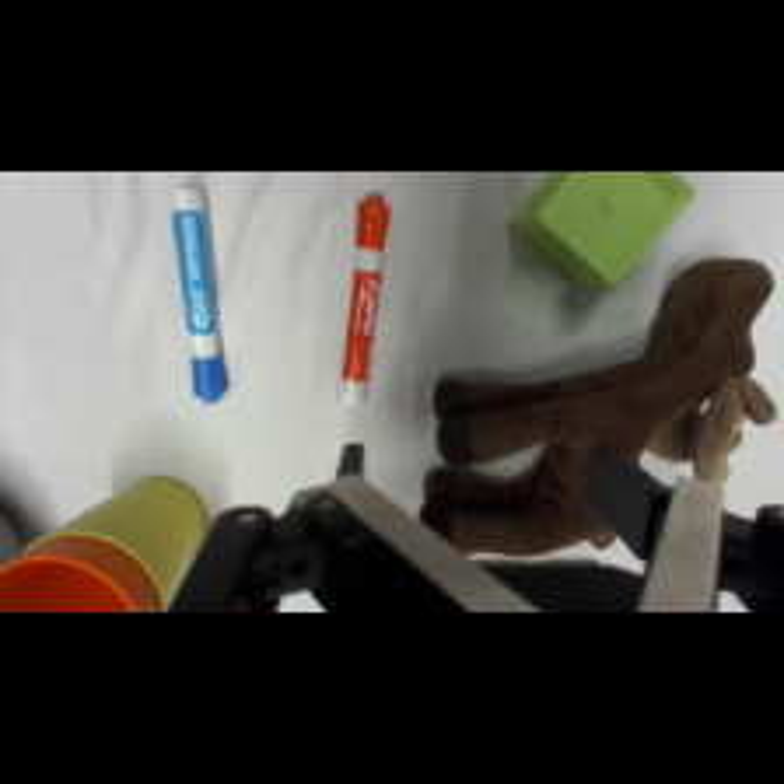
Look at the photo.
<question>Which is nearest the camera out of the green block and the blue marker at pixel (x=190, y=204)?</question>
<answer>the green block</answer>
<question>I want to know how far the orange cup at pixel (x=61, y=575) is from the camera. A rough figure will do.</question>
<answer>22cm</answer>
